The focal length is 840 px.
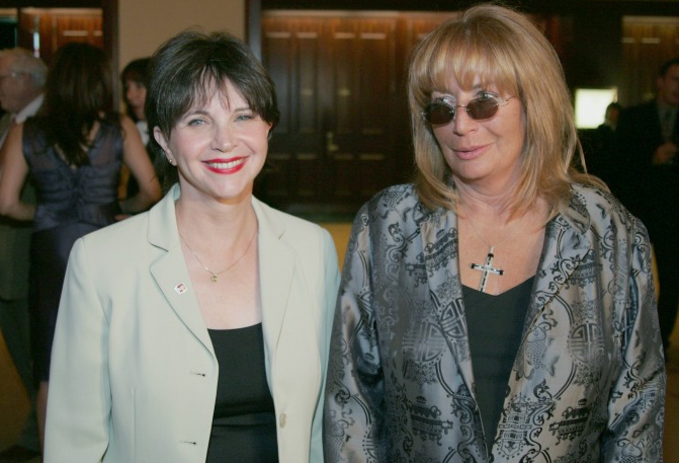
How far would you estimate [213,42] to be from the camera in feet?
6.67

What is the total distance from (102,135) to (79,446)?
211 cm

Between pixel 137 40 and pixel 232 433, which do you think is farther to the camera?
pixel 137 40

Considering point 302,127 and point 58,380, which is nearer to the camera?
point 58,380

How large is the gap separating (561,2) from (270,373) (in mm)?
12464

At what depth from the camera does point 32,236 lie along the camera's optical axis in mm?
3723

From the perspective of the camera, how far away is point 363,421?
6.40 ft

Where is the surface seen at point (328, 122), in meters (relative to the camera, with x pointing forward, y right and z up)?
(13.69, -0.18, 1.79)

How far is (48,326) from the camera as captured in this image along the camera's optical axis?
364 centimetres

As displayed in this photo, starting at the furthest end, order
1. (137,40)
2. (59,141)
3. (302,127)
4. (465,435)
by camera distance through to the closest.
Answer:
(302,127), (137,40), (59,141), (465,435)

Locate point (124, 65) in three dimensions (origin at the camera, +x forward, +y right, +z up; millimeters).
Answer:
(5728, -1471, 1138)

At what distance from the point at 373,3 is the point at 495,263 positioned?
1204 centimetres

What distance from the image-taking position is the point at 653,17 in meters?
13.7

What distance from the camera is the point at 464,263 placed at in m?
1.94

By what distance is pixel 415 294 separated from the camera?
1893mm

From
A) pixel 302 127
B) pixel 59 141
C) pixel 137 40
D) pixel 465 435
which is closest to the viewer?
pixel 465 435

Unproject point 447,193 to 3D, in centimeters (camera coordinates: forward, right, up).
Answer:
(200, 26, 9)

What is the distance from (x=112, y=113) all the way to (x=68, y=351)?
2130mm

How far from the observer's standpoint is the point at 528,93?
75.0 inches

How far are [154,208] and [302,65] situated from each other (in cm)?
1180

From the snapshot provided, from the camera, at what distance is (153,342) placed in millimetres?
1935

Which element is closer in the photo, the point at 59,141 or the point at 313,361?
the point at 313,361

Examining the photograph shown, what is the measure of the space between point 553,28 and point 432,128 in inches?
482
